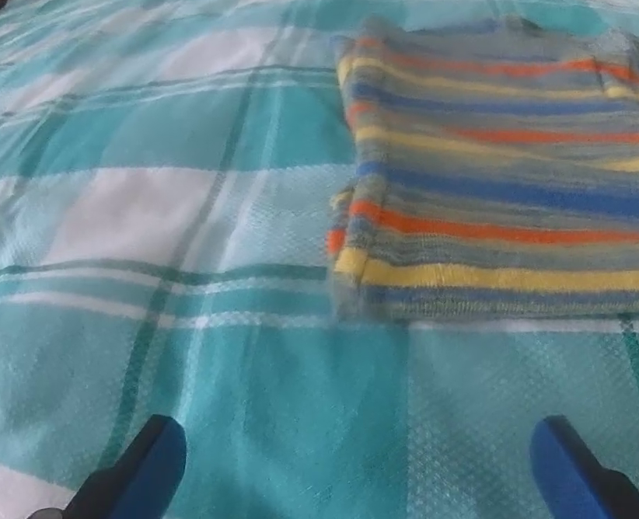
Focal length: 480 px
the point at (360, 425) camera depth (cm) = 12.8
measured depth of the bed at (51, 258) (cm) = 19.9
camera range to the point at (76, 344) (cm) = 16.0
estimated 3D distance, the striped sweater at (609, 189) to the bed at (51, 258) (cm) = 24.7
